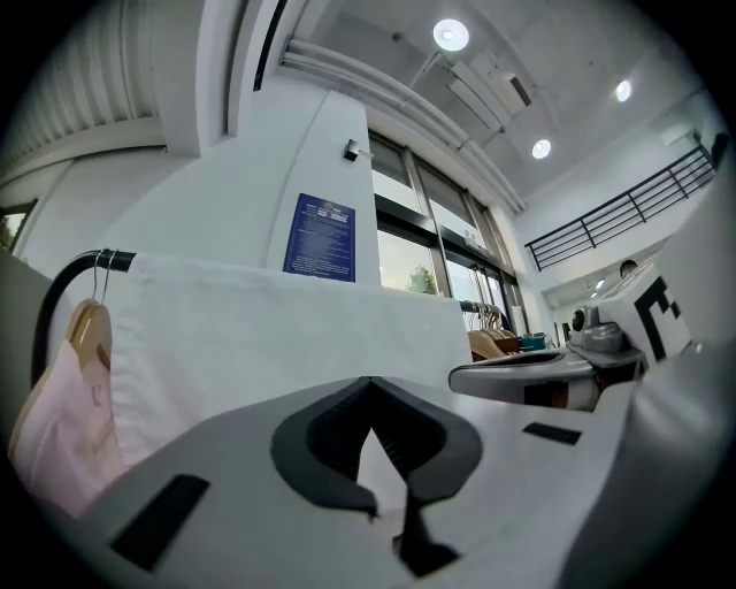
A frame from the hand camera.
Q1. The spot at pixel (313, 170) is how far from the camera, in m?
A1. Approximately 0.834 m.

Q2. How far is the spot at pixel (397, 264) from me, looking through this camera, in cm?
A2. Looks like 145.3 cm.

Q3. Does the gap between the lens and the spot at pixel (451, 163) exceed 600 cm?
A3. nope

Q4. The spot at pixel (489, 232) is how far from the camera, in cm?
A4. It's about 316.3 cm away.

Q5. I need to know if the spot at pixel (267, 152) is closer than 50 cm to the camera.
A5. nope

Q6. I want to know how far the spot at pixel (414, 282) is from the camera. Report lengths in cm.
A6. I'd say 148.9 cm.

